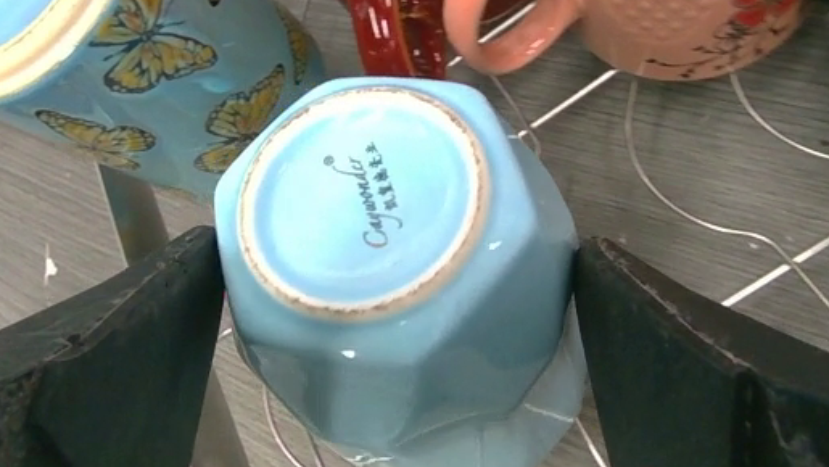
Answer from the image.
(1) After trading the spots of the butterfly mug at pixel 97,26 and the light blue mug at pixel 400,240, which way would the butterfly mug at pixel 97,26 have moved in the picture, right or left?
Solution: right
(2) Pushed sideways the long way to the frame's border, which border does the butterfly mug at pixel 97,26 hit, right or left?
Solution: right
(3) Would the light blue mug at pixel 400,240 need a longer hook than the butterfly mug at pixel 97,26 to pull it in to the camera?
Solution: no
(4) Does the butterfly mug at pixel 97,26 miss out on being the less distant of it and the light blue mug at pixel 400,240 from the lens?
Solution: yes
